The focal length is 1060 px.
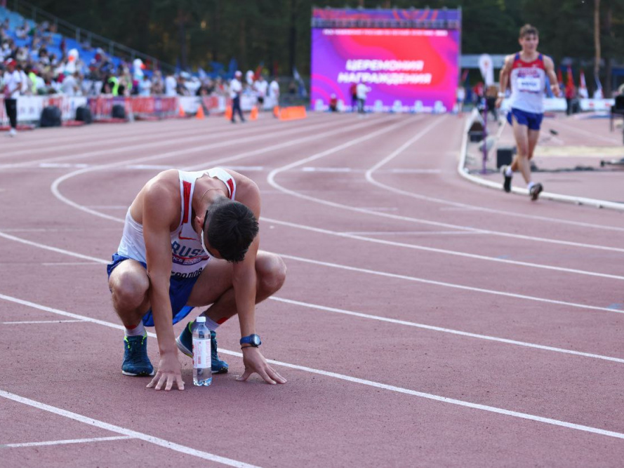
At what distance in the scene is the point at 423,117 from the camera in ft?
190

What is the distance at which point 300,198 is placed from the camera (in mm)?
15874

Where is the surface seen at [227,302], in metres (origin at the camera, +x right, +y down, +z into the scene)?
(-0.46, 0.38, 5.81)

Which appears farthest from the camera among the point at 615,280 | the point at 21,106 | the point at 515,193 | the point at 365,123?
the point at 365,123

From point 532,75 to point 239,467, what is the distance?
1160 centimetres

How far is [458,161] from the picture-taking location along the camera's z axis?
80.1 feet

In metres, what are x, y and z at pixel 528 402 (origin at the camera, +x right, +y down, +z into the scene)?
(1.11, 0.86, 5.46)

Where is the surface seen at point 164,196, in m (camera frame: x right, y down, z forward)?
(-0.71, -0.18, 5.12)

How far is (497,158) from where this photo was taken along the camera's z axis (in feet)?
68.4

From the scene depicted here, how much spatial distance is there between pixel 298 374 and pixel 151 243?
1288 mm

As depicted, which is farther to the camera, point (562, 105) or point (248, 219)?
point (562, 105)

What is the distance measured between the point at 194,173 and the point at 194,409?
1.17 meters

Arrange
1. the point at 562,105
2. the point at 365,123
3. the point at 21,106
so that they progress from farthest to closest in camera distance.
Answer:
the point at 562,105 > the point at 365,123 > the point at 21,106

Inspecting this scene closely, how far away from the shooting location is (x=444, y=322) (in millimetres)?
7491

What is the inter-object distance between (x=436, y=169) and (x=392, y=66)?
44.8 meters

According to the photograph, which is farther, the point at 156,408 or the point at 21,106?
the point at 21,106

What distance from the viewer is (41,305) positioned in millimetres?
7885

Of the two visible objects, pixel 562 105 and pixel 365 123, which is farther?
pixel 562 105

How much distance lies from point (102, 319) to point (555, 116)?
53.5 metres

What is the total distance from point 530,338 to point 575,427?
2009 millimetres

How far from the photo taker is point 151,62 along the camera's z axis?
75.3 metres

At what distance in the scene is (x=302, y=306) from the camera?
318 inches

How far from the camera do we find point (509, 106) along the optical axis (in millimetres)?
15227
